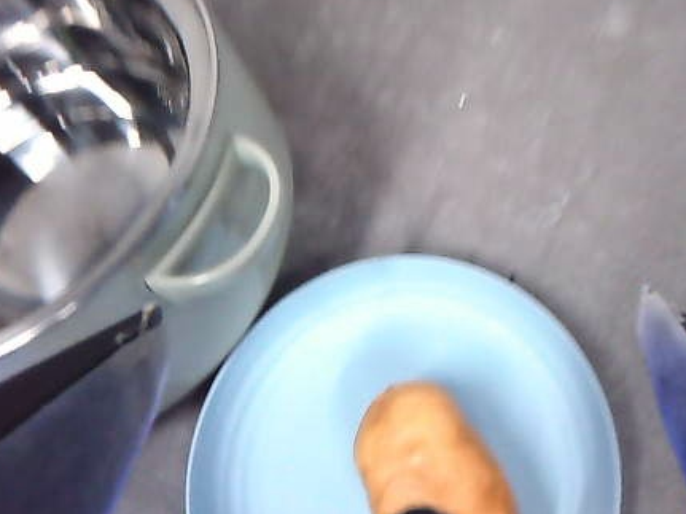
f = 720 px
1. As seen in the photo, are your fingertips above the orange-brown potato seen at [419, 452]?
Yes.
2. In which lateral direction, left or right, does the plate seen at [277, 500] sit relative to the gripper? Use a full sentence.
To reach the plate seen at [277, 500], the hand has to go left.
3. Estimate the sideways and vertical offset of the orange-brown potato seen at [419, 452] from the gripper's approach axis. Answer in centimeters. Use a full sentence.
The alignment correction needed for the orange-brown potato seen at [419, 452] in gripper coordinates is 0.5 cm to the right and 13.8 cm down.
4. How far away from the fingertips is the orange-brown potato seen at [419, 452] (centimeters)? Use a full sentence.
The gap from the gripper tips to the orange-brown potato seen at [419, 452] is around 18.4 cm.
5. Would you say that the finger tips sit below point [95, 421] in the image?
No.
